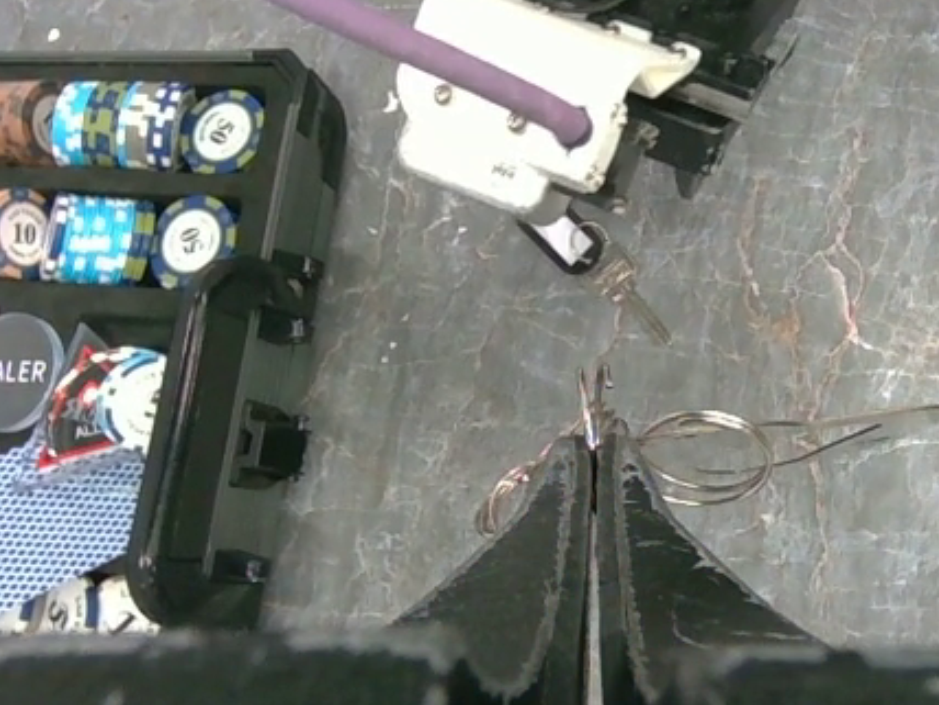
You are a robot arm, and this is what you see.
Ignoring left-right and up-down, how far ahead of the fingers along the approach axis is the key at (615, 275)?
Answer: It's 8.0in.
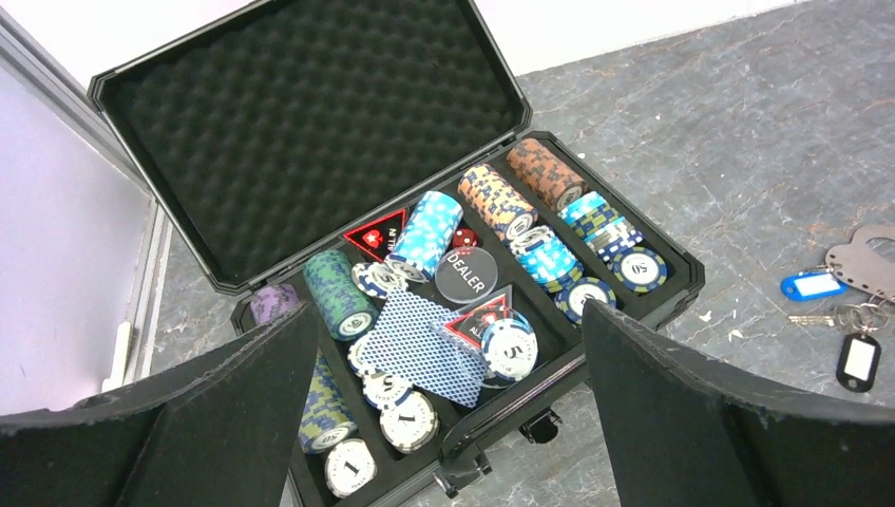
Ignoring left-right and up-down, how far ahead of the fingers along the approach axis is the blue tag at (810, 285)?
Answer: It's 5.3in.
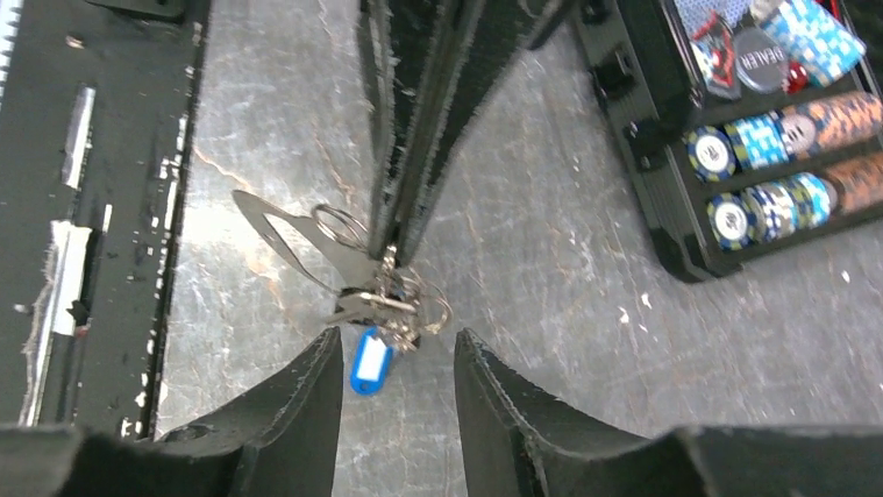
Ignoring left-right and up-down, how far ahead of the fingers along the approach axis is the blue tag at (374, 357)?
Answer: It's 3.4in.
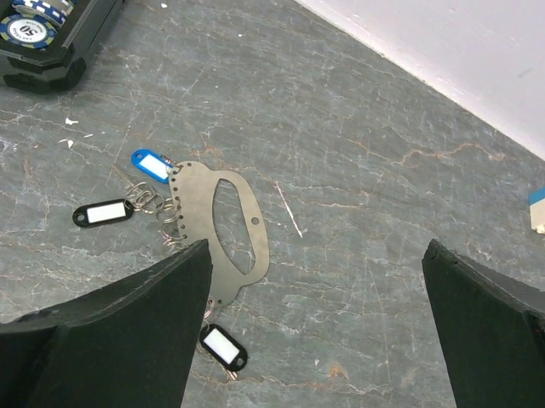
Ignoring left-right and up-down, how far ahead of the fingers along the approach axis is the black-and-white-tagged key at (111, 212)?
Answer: It's 4.8in.
